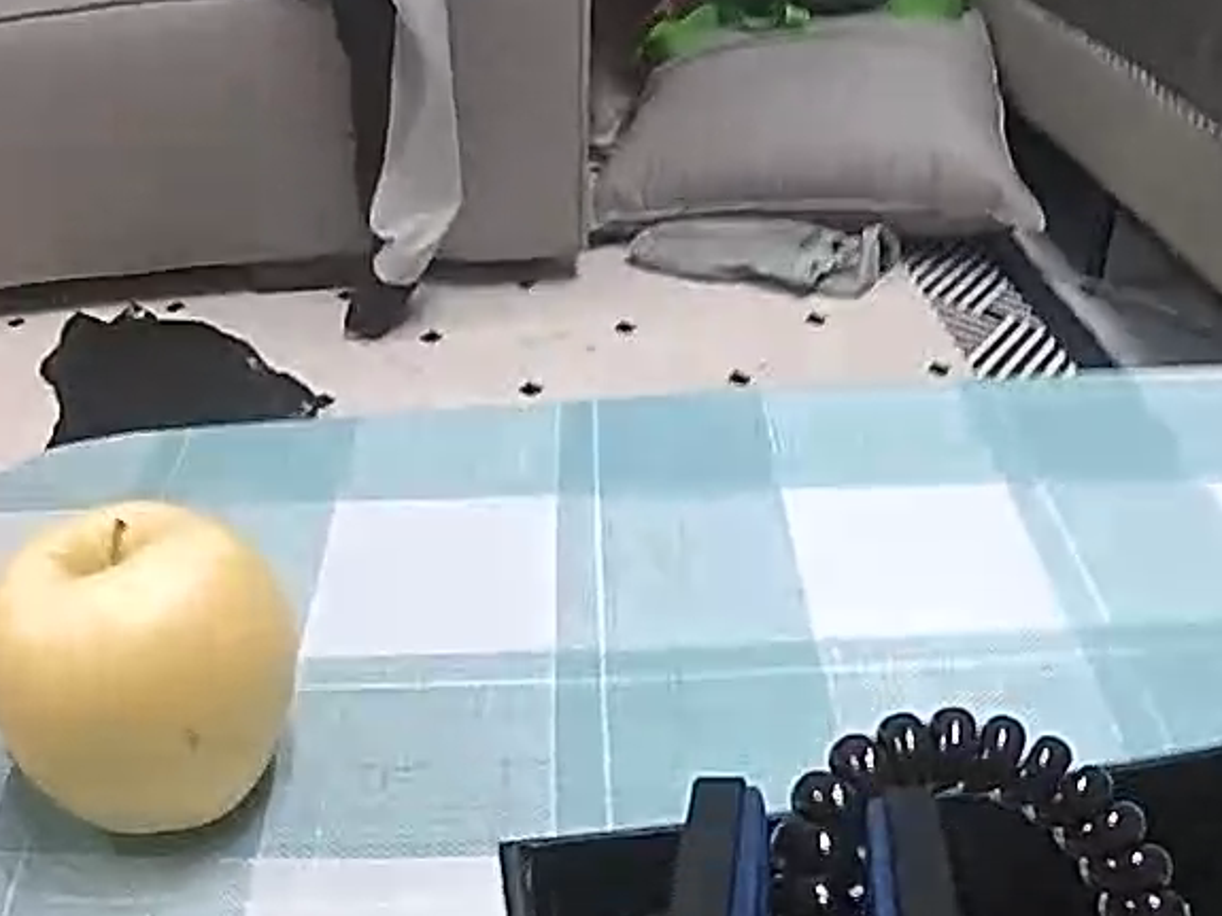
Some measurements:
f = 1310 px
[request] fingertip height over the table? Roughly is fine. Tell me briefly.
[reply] I'd estimate 13 centimeters.
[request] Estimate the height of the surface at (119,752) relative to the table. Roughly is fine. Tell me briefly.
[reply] Its height is 4 centimeters.
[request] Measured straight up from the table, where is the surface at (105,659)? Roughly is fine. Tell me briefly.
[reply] It's 6 centimeters up.
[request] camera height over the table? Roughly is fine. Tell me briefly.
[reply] The camera is at 23 centimeters.
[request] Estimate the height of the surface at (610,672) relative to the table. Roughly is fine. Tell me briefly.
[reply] Its height is 0 centimeters.
